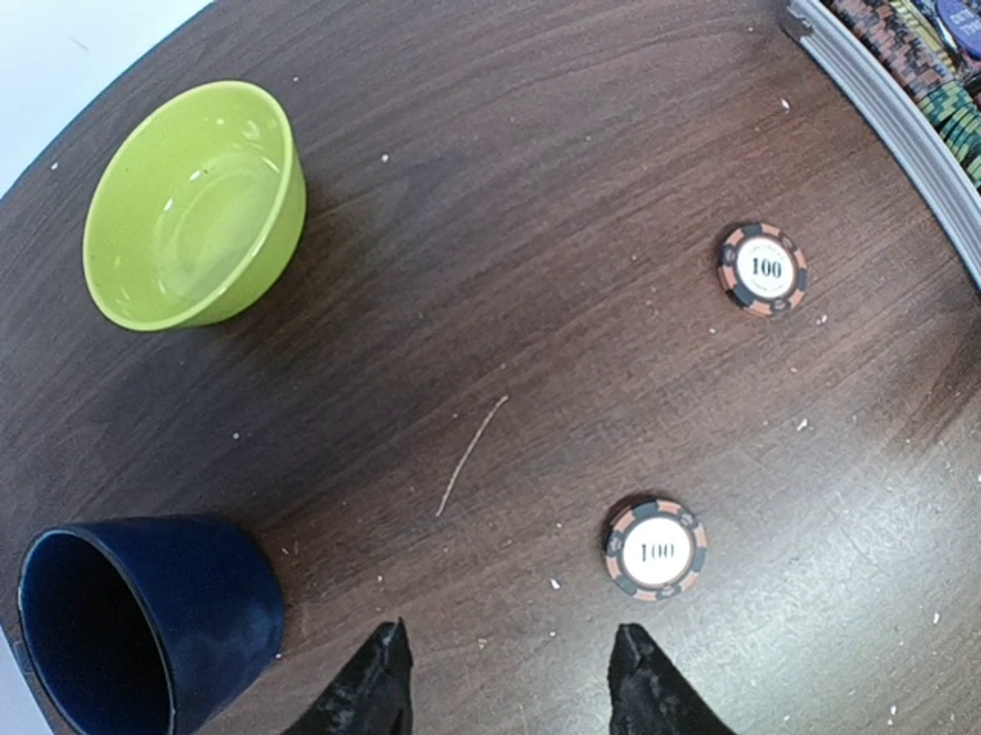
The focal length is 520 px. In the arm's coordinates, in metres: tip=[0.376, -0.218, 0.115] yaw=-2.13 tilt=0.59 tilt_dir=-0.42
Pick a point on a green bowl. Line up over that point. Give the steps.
Green bowl: pixel (200, 202)
Going straight down, the gripper lands at: (534, 558)
Offset right in the picture ≈ -0.161 m
Offset up in the picture ≈ 0.159 m
Picture right, in the arm's axes = (cos(yaw), sin(yaw)) = (cos(-2.13), sin(-2.13)) = (-0.531, -0.848)
Picture up, in the arm's axes = (-sin(yaw), cos(yaw)) = (0.848, -0.531)
Move = offset right * picture right + offset up * picture up = -0.161 * (-0.531, -0.848) + 0.159 * (0.848, -0.531) = (0.220, 0.052) m
New position = tip + move = (0.376, -0.218) + (0.220, 0.052) = (0.596, -0.166) m
Length of the move = sqrt(0.220^2 + 0.052^2) = 0.226 m
Already lined up (within 0.02 m)? 0.226 >= 0.02, so no
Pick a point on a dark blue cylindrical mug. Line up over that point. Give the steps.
Dark blue cylindrical mug: pixel (150, 616)
Going straight down, the gripper lands at: (534, 558)
Offset right in the picture ≈ -0.108 m
Offset up in the picture ≈ -0.012 m
Picture right, in the arm's axes = (cos(yaw), sin(yaw)) = (cos(-2.13), sin(-2.13)) = (-0.531, -0.848)
Picture up, in the arm's axes = (-sin(yaw), cos(yaw)) = (0.848, -0.531)
Move = offset right * picture right + offset up * picture up = -0.108 * (-0.531, -0.848) + (-0.012) * (0.848, -0.531) = (0.047, 0.098) m
New position = tip + move = (0.376, -0.218) + (0.047, 0.098) = (0.423, -0.120) m
Length of the move = sqrt(0.047^2 + 0.098^2) = 0.109 m
Already lined up (within 0.02 m)? 0.109 >= 0.02, so no
